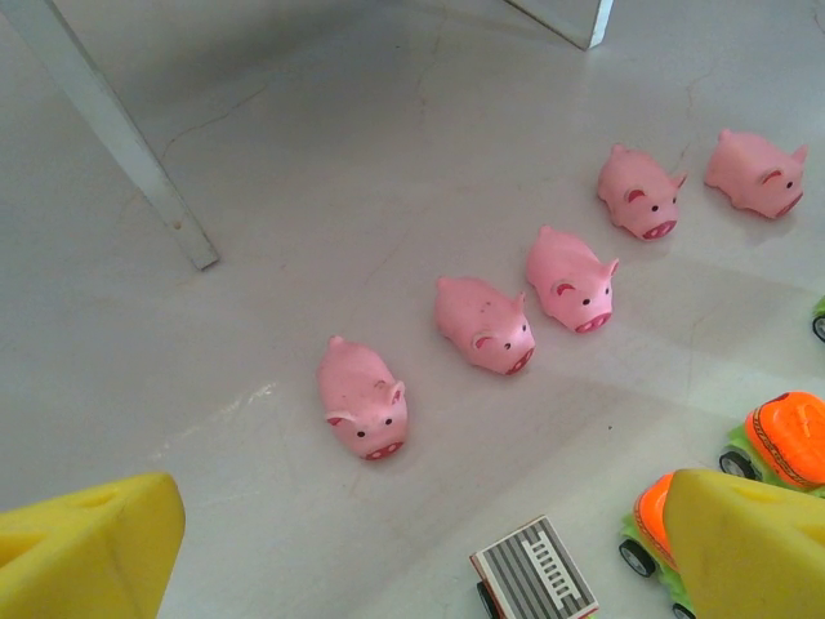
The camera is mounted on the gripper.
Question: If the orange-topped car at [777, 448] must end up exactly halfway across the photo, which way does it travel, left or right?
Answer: Left.

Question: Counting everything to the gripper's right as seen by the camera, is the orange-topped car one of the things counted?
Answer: Yes.

